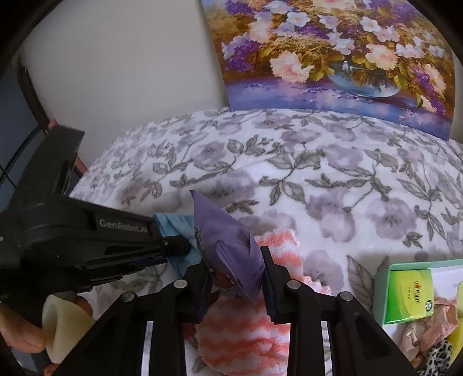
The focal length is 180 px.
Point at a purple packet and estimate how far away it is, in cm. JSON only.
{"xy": [232, 255], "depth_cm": 8.3}
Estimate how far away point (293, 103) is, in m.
0.32
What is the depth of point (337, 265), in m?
0.14
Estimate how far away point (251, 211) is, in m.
0.20
